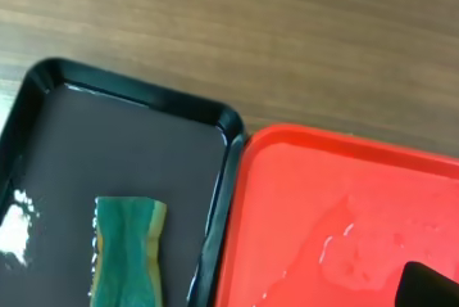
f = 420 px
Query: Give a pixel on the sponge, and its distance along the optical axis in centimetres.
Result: [128, 256], 32 centimeters
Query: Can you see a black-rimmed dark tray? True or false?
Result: true
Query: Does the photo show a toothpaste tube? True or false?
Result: false
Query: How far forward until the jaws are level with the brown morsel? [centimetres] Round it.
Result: not in frame
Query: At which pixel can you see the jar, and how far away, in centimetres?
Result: can't see any jar
